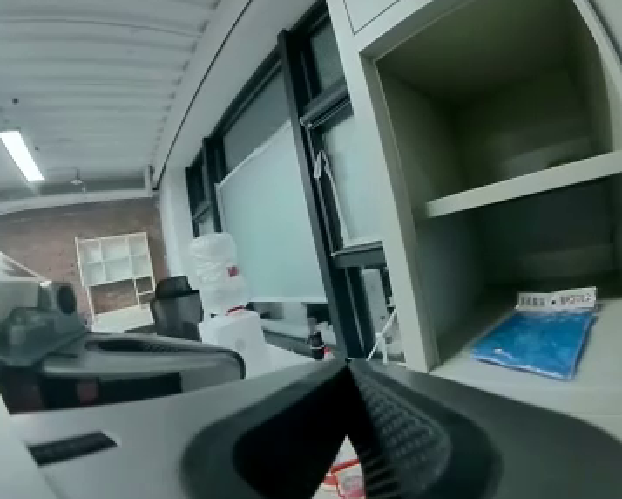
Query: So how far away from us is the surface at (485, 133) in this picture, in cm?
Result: roughly 50.8 centimetres
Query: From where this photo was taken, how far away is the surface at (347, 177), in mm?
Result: roughly 1362 millimetres
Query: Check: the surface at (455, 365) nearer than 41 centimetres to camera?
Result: yes
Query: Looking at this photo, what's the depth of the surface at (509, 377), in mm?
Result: roughly 223 millimetres
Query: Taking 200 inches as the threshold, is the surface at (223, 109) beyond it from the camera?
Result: no
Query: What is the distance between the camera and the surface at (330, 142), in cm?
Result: roughly 141.4 centimetres
